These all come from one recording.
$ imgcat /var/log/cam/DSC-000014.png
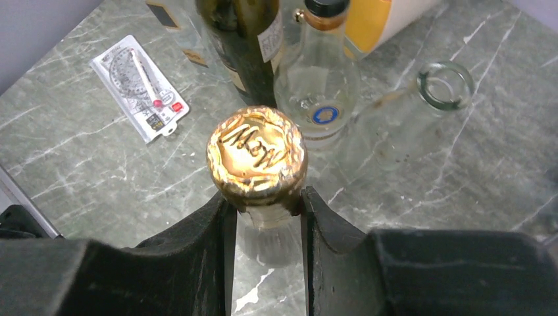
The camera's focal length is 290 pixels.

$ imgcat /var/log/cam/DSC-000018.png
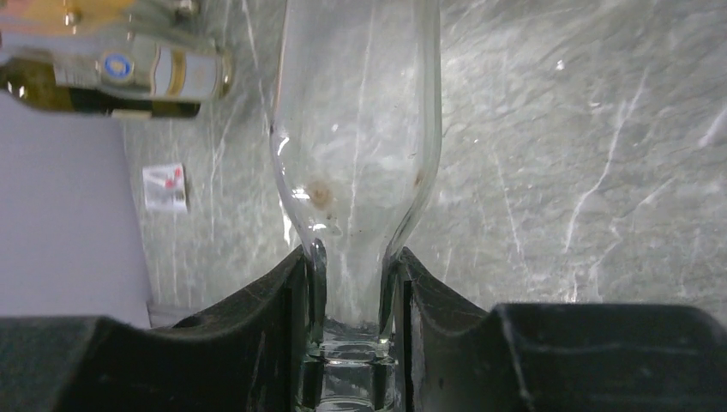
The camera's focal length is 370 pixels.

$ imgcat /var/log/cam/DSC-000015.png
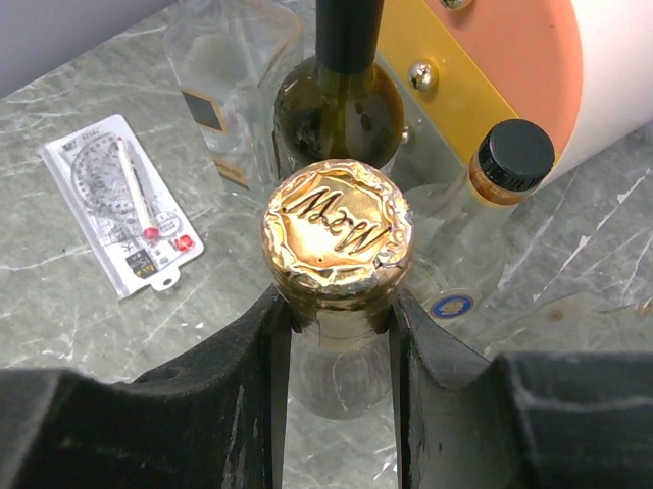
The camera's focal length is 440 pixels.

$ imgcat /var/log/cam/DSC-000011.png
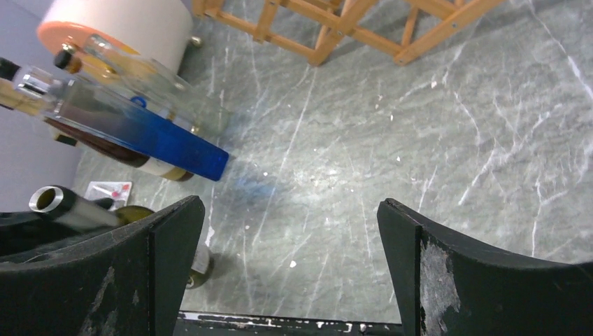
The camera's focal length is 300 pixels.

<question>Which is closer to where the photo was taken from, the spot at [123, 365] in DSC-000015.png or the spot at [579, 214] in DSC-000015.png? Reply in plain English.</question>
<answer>Going with the spot at [123, 365] in DSC-000015.png.</answer>
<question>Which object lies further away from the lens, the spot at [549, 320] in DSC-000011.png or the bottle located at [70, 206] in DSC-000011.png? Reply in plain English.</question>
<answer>the bottle located at [70, 206] in DSC-000011.png</answer>
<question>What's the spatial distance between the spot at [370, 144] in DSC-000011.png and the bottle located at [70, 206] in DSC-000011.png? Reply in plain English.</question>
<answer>My estimate is 36.7 centimetres.</answer>
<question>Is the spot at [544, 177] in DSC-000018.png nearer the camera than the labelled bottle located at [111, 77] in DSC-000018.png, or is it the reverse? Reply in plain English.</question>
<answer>Pretty sure it's the spot at [544, 177] in DSC-000018.png.</answer>
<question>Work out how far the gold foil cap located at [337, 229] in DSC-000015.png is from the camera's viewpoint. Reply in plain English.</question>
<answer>Roughly 10.1 centimetres from the viewpoint.</answer>
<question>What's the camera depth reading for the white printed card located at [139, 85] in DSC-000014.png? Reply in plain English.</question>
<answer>Depth: 43.9 centimetres.</answer>
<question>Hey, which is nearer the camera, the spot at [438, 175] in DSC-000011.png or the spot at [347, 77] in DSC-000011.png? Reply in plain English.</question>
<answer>The spot at [438, 175] in DSC-000011.png is nearer.</answer>
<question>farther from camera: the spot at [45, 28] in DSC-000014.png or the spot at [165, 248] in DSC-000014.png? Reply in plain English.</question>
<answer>Probably the spot at [45, 28] in DSC-000014.png.</answer>
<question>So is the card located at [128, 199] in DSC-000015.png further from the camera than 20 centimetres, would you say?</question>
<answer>Yes.</answer>
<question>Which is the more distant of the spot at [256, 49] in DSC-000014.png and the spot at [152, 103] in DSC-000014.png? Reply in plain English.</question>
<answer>Looks like the spot at [152, 103] in DSC-000014.png.</answer>
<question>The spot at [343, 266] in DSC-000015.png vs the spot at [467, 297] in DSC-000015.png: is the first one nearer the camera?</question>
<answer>Yes.</answer>
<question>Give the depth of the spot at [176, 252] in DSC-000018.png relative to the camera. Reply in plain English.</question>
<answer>I'd say 69.8 centimetres.</answer>
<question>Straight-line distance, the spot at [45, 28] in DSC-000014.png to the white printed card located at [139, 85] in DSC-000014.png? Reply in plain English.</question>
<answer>Best guess: 19.2 centimetres.</answer>
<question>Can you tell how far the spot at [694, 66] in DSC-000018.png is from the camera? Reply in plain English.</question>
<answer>Around 21.8 centimetres.</answer>
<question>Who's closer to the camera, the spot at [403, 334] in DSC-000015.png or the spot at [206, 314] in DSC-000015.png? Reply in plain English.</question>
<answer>It's the spot at [403, 334] in DSC-000015.png.</answer>
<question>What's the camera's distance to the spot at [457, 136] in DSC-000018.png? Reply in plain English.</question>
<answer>It's roughly 31.8 centimetres from the lens.</answer>
